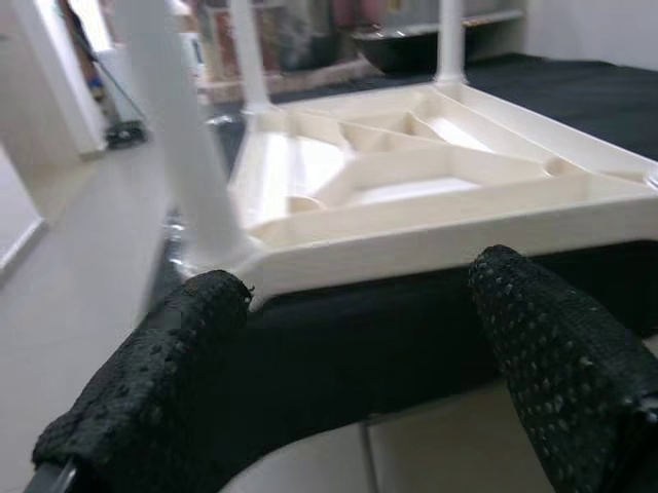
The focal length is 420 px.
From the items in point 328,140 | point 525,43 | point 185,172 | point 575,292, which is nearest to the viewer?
point 575,292

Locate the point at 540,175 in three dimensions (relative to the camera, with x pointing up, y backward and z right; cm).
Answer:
(5.8, -33.0, 16.4)

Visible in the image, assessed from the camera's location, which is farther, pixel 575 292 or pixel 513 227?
pixel 513 227

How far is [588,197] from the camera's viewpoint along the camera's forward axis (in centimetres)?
29.1

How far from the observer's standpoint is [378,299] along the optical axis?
0.243m

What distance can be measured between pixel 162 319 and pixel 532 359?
66 mm

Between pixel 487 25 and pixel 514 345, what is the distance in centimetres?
100.2

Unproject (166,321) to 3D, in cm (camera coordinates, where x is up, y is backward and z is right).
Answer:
(-1.3, -7.3, -2.9)

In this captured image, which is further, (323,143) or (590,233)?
(323,143)

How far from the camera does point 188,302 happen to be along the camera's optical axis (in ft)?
0.260

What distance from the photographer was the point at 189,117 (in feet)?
0.664

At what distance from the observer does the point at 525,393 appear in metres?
0.077

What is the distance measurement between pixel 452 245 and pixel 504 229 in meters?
0.030

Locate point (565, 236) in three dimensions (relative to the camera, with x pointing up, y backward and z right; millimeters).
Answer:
(7, -248, 139)

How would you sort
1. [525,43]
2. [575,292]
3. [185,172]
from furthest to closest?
[525,43] > [185,172] > [575,292]

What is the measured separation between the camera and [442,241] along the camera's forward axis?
0.786ft

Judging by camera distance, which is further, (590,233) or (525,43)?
(525,43)

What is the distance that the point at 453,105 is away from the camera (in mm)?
555

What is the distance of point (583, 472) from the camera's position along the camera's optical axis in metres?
0.063

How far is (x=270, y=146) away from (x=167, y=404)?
1.721 ft

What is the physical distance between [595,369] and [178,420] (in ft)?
0.204

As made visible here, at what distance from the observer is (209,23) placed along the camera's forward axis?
42.25 inches

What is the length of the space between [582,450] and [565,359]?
0.013 meters
